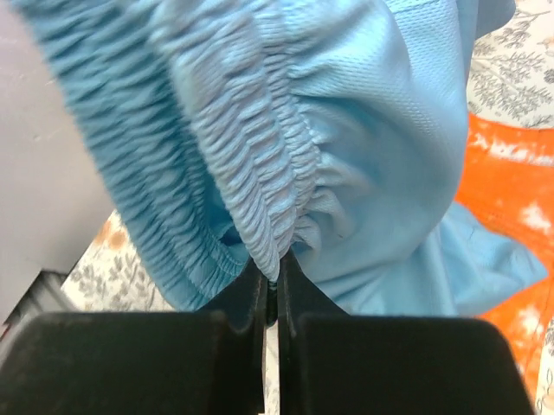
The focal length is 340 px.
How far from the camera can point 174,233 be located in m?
0.114

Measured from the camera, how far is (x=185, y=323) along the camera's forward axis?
3.4 centimetres

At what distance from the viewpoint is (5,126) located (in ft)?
1.308

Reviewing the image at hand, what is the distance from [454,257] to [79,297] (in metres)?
0.475

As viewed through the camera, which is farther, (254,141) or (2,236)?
(2,236)

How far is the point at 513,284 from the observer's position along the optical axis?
0.786 ft

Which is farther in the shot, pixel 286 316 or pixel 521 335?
pixel 521 335

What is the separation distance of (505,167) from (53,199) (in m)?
0.546

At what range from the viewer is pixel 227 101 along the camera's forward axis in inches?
3.56

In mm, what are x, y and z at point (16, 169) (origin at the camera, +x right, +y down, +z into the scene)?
(-330, -54, 426)

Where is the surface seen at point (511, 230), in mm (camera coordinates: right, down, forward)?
(186, 15, 267)

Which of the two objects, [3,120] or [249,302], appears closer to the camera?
[249,302]

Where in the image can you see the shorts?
(363, 130)

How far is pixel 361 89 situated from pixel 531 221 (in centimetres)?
23.7

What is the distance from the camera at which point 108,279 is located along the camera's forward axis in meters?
0.466

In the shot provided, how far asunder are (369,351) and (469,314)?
24.6 centimetres

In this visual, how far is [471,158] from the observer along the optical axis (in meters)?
0.304

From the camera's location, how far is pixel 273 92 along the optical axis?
0.102 metres
